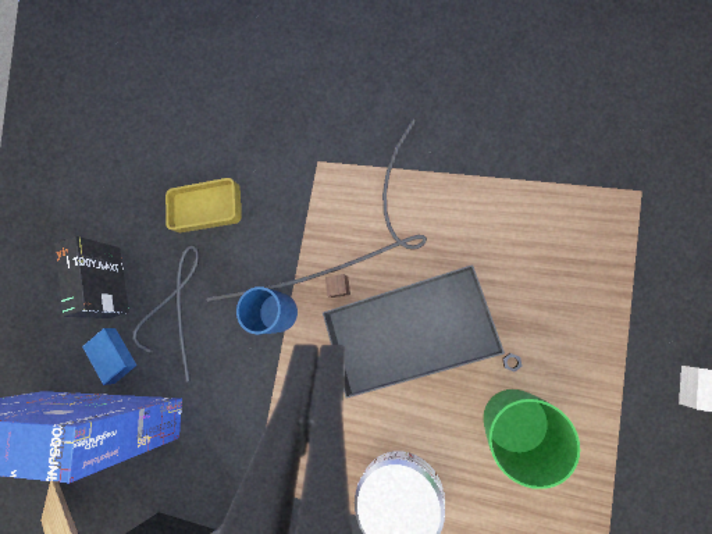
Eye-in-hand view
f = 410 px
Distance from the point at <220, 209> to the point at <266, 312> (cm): 14.4 cm
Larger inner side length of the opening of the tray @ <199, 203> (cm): 8.6 cm
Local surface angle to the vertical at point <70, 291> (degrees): 90 deg
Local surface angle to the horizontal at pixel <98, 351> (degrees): 0 deg
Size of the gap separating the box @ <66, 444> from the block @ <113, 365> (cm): 1.4 cm
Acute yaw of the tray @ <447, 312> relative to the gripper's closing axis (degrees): 18 deg
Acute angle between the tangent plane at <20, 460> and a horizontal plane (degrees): 0 deg
